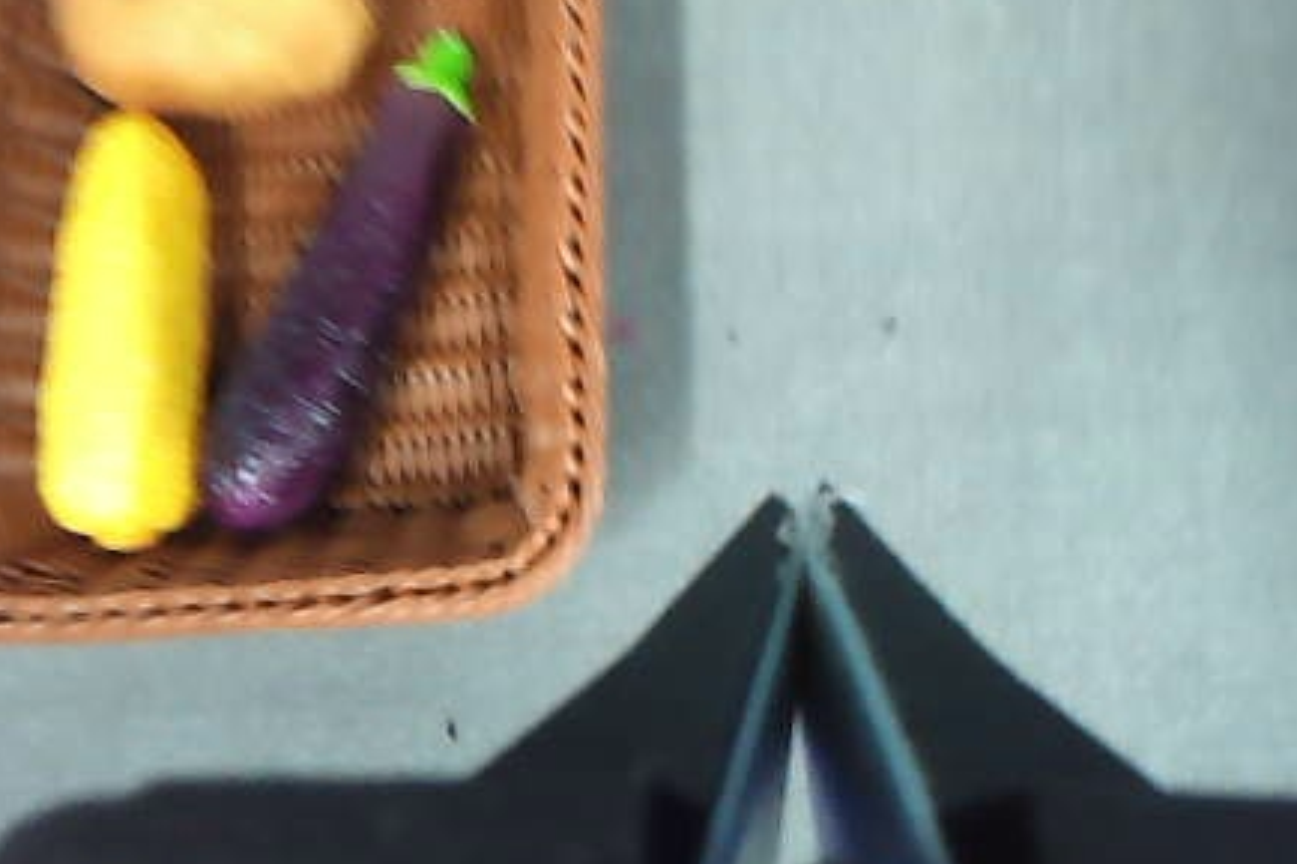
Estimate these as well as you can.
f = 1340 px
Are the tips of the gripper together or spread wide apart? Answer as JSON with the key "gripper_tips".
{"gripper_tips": "together"}
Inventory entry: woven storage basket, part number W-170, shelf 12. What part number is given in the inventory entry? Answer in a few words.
Part number W-170
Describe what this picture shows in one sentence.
A dark two-fingered gripper is over a pale grey surface, next to a brown woven basket holding a purple eggplant, a yellow corn-like item and a rounded tan item.
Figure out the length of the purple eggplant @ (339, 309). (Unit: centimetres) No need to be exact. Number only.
17
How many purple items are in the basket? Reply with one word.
One
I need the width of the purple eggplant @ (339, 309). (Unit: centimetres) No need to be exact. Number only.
4
